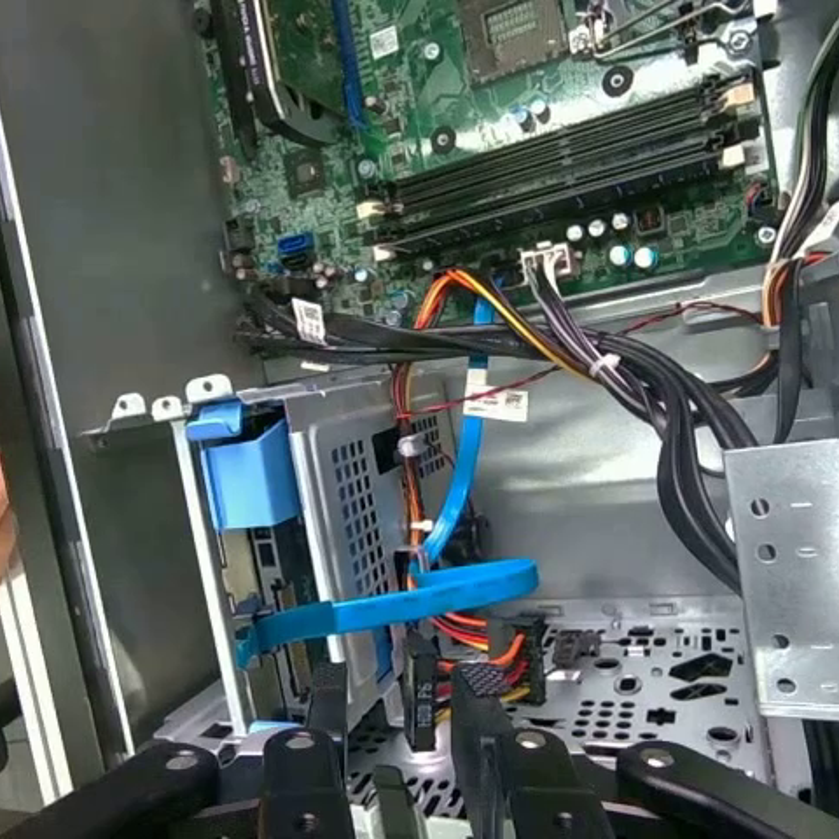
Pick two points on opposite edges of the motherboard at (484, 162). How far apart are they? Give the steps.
Actual span ≈ 24.9 cm
Edges: (221, 162), (771, 162)
Apparent span = 771 - 221 = 550 px
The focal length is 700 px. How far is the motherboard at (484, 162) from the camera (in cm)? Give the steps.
Distance = focal length * actual span / apparent span = 700 * 24.9 / 550 = 31.7 cm
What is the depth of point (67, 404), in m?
0.232
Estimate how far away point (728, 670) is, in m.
0.257
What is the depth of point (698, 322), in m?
0.280
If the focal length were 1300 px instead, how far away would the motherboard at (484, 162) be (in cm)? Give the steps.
Distance = focal length * actual span / apparent span = 1300 * 24.9 / 550 = 58.9 cm
